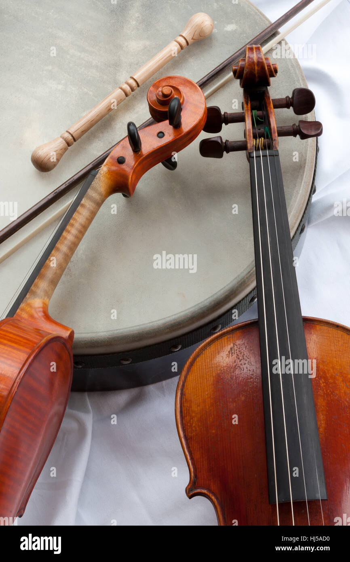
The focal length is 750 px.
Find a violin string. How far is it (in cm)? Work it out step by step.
Location: (276, 329)
Edge pixels: (256, 127), (292, 523)
Size in pixels = √((292 − 256)² + (523 − 127)²) = 398 px
Actual size ≈ 30.5 cm
Depth = focal length × actual size / size in pixels = 750 × 30.5 / 398 = 57.5 cm
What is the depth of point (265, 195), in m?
0.596
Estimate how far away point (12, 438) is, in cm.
50.7
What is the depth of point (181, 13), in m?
0.711
